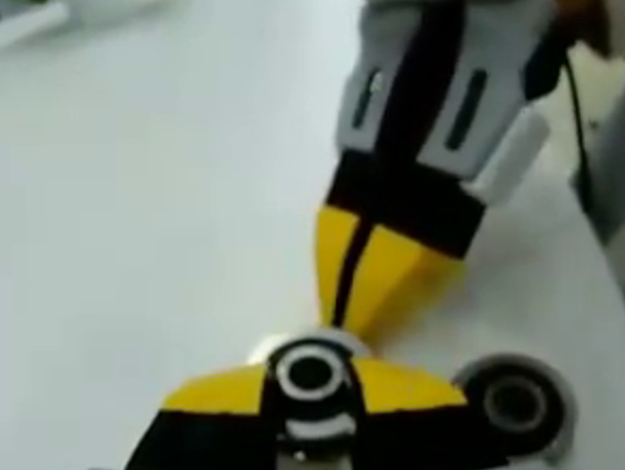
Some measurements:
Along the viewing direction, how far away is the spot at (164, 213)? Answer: 226 millimeters, roughly.
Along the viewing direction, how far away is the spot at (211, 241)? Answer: 208 millimeters, roughly.
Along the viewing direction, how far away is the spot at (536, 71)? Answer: 114 millimeters, roughly.
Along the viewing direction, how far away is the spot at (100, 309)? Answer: 174 millimeters, roughly.
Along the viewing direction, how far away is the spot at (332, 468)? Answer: 124 millimeters, roughly.
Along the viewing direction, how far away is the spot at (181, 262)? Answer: 198 millimeters, roughly.
